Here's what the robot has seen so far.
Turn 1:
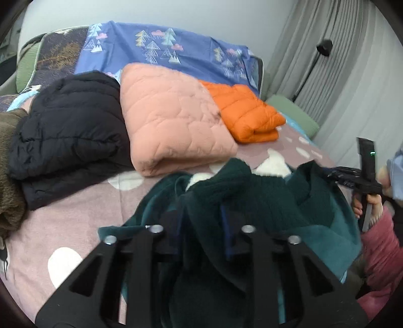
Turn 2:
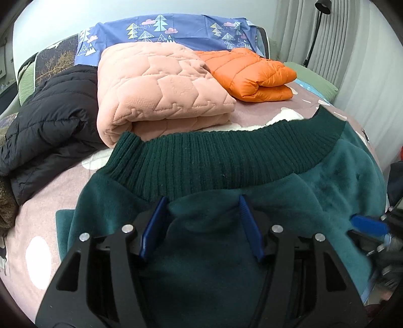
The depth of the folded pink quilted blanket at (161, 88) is 0.173 m.
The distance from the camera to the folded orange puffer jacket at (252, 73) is 0.291 m.
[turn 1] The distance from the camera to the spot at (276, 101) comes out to 1.200 m.
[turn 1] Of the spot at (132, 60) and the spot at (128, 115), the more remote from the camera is the spot at (132, 60).
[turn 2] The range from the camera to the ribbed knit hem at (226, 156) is 0.136 m.
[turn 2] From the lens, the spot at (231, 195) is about 0.126 m away.
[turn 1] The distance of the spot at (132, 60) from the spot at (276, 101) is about 1.201 m.
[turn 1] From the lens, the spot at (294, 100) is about 1.196 m away.
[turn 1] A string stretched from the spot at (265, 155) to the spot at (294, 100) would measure 1.164 m.
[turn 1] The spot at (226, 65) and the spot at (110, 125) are 1.152 m apart.
